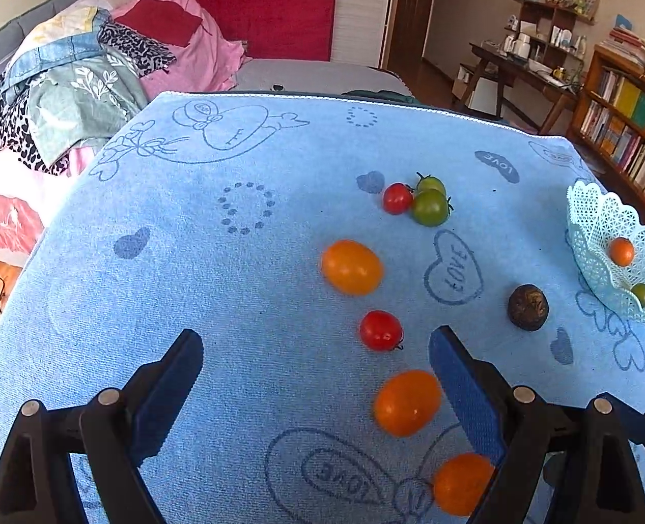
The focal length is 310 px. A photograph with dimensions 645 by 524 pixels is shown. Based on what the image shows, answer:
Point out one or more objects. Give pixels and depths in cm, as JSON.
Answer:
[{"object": "blue towel", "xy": [228, 296], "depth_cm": 20.9}, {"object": "desk", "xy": [518, 62], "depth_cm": 146.6}, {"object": "red tomato", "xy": [381, 330], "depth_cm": 18.8}, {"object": "dark brown fruit", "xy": [528, 307], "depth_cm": 20.8}]

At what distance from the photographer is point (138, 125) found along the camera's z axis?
34.2cm

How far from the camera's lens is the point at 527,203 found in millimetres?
324

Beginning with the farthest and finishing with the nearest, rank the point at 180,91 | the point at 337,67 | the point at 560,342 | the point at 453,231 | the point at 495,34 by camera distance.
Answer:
1. the point at 495,34
2. the point at 337,67
3. the point at 180,91
4. the point at 453,231
5. the point at 560,342

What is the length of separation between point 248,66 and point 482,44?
7.368 feet

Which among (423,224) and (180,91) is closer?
(423,224)

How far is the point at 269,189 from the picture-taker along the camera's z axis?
283 millimetres

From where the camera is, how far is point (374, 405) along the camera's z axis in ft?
0.529

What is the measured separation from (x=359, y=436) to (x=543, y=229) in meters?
0.306

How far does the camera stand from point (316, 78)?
1.560m

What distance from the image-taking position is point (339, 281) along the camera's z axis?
0.690 ft

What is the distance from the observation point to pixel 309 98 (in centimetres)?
44.5

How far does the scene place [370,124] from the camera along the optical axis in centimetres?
40.3

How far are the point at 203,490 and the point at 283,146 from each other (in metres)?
0.325

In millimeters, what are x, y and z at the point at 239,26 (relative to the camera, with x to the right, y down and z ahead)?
(-762, -2156, 2203)

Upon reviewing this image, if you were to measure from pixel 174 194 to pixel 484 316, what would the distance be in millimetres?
290

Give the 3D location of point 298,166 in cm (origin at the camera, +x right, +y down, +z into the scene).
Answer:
(-2.4, -9.8, 31.0)

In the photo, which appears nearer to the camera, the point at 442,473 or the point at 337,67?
the point at 442,473
